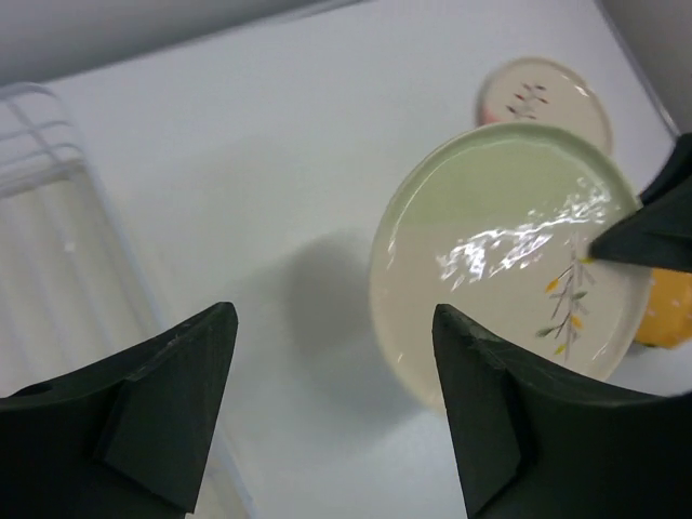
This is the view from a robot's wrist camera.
Query: From the camera's point of view, how much farther is the spot at pixel (x=319, y=171) than the spot at pixel (x=137, y=317)? Report lengths in inches. Say it as you would aloud.
Result: three inches
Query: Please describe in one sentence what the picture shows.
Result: The picture shows a glossy plate with a leafy branch design being held by a dark gripper above a white surface, with a wire rack on the left and other round items partly visible behind the plate.
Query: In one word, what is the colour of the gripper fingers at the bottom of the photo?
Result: Black
Query: Measure how far the cream plate located at (x=507, y=249) and the rack located at (x=42, y=216) are from each other. Report lengths in inches. Say it as you would aloud.
Result: seventeen inches
Query: Report the depth value at the cream plate located at (x=507, y=249). Report lengths in inches. Say it as you would aloud.
Result: eleven inches
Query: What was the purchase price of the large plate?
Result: The price of the plate cannot be determined from the photo.
Query: Tell me which of the spot at pixel (x=400, y=131) and the rack located at (x=42, y=216) is more distant from the lens.
Result: the spot at pixel (x=400, y=131)
